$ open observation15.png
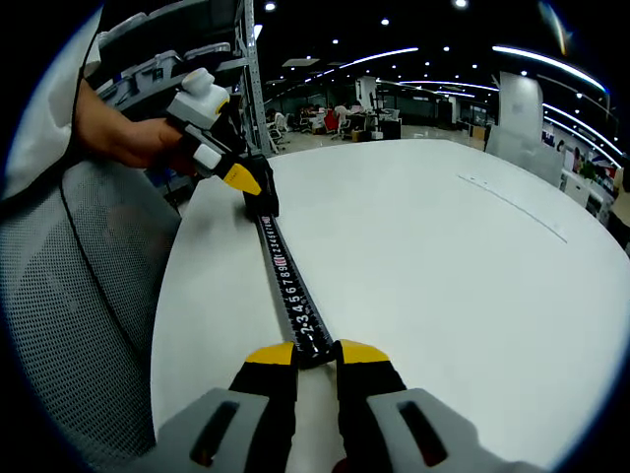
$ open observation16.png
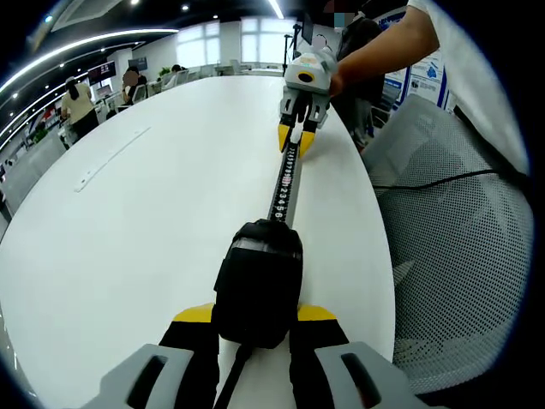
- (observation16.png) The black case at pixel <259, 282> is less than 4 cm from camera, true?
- No.
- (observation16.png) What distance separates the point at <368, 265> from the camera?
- 18.3 cm.
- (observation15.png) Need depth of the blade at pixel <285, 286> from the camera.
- 16.5 cm.
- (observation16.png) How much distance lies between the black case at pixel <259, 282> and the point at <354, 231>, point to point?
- 17.6 cm.
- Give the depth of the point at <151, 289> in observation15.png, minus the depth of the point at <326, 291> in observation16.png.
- 3.9 cm.
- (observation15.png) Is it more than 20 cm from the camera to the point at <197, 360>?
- No.
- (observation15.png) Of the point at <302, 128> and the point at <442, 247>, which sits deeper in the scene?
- The point at <302, 128>.
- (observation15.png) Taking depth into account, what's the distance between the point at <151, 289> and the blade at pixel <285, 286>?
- 19.4 cm.
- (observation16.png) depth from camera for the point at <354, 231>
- 21.7 cm.
